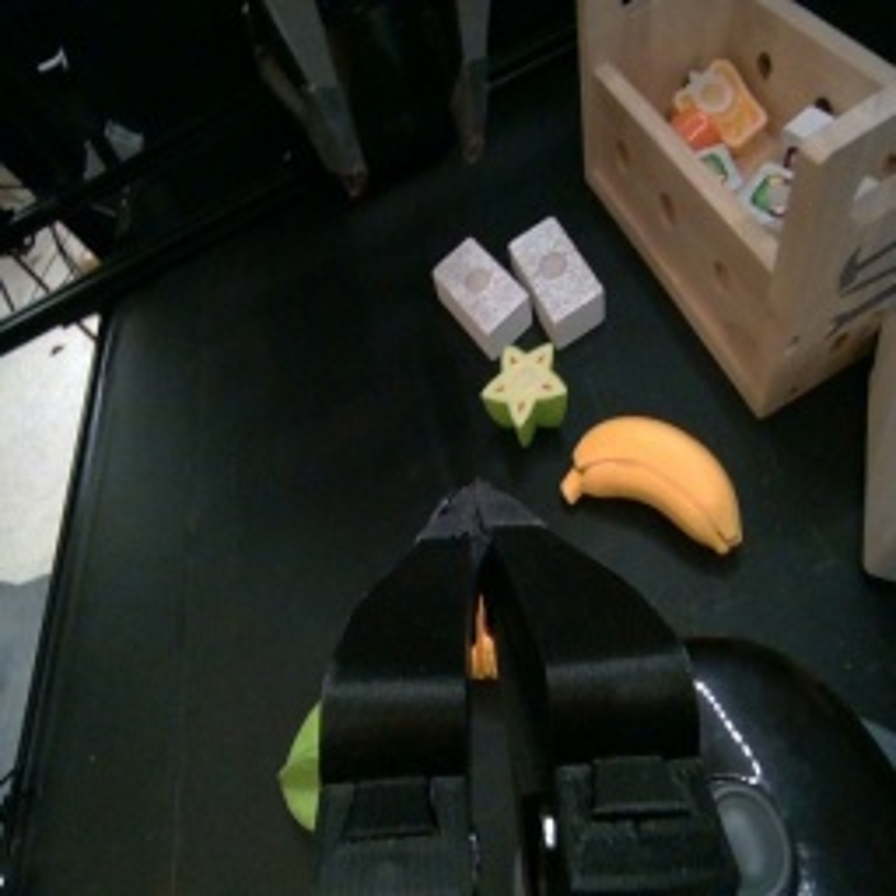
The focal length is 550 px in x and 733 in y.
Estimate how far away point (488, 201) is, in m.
0.45
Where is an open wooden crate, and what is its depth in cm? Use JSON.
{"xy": [754, 176], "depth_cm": 33.9}
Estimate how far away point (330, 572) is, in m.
0.34
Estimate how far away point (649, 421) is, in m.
0.29
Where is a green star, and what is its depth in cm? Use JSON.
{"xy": [530, 386], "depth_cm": 32.2}
